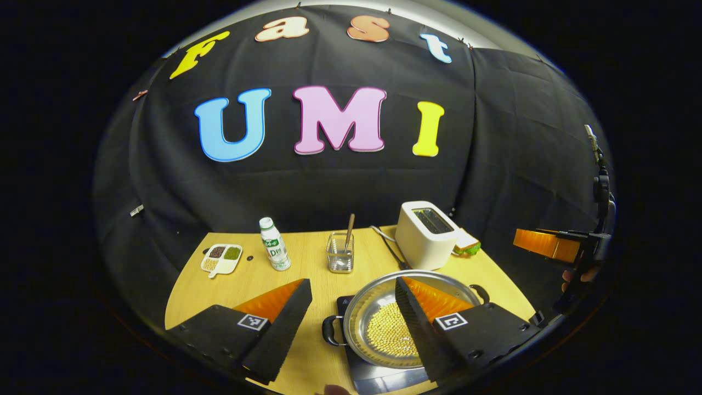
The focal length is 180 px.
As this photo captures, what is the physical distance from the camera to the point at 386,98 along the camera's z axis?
59.0cm

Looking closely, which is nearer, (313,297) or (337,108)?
(313,297)

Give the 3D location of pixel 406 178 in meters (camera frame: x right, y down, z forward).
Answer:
(0.262, -0.116, 0.784)

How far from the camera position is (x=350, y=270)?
0.480m

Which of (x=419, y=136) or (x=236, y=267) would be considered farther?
(x=419, y=136)

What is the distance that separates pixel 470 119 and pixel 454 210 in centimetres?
64.4

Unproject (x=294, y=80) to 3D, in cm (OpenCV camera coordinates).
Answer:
(-21.1, -51.4, 49.4)

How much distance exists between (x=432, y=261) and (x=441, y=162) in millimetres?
604

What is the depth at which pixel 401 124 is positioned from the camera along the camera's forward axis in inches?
25.81

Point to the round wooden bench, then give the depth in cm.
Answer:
[241,285], 41.2 cm

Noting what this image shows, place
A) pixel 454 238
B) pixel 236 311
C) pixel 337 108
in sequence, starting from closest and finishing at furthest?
pixel 236 311 < pixel 454 238 < pixel 337 108

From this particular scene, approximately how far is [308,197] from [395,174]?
1.297ft

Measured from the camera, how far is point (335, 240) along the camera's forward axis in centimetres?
51.9

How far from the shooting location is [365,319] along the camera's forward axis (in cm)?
28.1

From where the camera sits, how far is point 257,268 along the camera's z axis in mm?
493

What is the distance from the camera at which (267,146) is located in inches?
23.23

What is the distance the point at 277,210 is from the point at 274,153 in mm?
275

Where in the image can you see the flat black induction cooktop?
(384, 378)

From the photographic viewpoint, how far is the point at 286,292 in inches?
4.28
